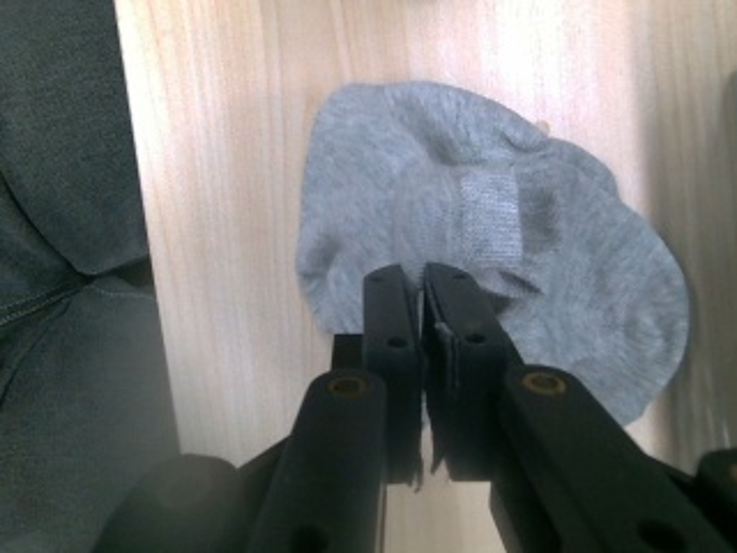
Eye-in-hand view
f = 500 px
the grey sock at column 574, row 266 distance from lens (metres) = 0.155
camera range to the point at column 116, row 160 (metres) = 0.290
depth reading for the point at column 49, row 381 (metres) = 0.302
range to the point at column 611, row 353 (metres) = 0.157
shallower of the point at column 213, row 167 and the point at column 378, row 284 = point at column 378, row 284
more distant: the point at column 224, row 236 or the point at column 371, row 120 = point at column 224, row 236
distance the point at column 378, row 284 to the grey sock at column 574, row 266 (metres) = 0.078
